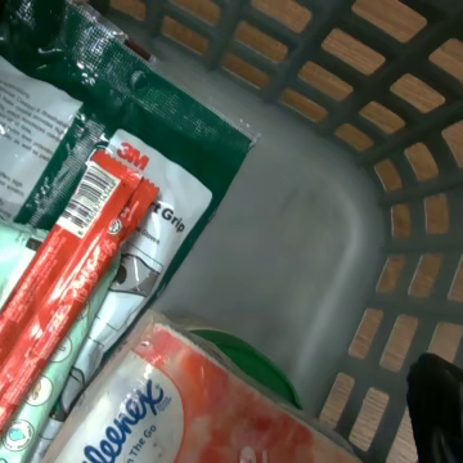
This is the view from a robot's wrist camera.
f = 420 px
**Is the basket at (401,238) inside 90 mm of the manipulator's finger tips? Yes or no?**
No.

